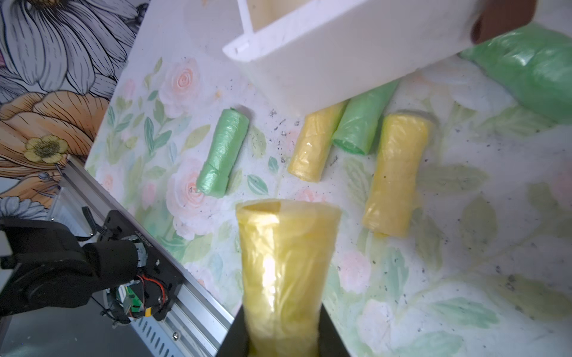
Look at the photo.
Operator: After rotating the photo 90 degrees clockwise, is the yellow roll at 406,130 higher or lower than the green roll at 231,129?
Robot: lower
Operator: Which way should a virtual pan shift the view, right or left, so that the yellow roll at 406,130 drifts toward the centre?
Robot: right
